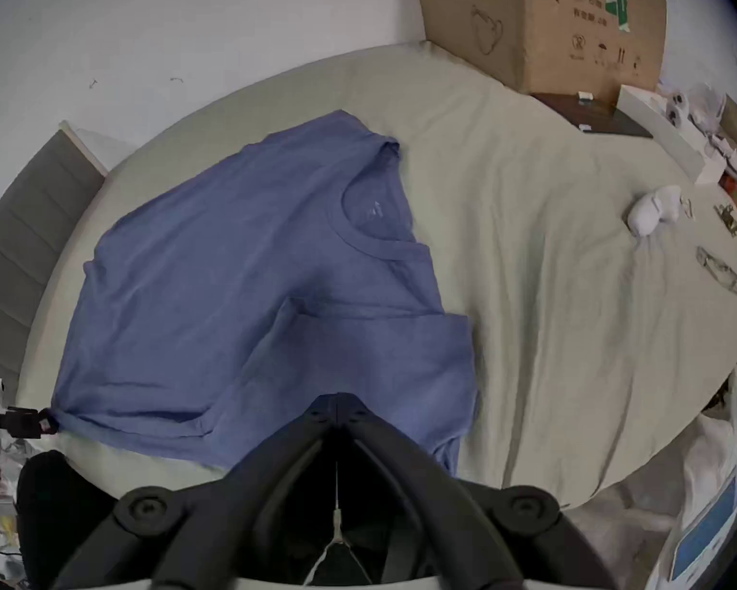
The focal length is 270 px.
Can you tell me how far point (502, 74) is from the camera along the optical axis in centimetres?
42.4

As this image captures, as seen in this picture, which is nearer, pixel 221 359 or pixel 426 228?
pixel 221 359

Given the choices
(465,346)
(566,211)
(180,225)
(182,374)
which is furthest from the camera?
(180,225)

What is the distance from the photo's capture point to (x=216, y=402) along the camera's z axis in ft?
0.673

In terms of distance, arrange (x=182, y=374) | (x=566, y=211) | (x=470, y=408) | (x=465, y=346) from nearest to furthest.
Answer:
(x=470, y=408) → (x=465, y=346) → (x=182, y=374) → (x=566, y=211)

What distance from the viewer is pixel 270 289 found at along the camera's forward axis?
0.861ft

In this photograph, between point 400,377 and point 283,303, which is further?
point 283,303

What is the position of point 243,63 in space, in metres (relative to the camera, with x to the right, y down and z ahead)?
(-0.412, -0.820, 0.652)

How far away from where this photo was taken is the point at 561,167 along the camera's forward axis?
286mm

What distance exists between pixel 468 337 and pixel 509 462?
0.341 ft

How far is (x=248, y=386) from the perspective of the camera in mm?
206

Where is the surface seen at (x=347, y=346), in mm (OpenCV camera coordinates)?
(-17, 42, 218)

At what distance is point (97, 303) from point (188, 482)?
0.389 meters

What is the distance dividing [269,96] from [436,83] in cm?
44.1

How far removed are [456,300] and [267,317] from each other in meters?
0.173

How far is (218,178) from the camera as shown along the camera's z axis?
404 millimetres

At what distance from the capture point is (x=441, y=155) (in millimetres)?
322

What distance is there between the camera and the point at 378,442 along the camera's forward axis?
0.245 feet

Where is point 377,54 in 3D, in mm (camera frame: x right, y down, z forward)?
(53, -733, 621)

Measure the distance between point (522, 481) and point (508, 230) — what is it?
226 millimetres

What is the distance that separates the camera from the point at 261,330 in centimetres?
24.2

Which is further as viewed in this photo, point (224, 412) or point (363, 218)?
point (363, 218)

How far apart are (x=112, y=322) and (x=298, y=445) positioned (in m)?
0.430
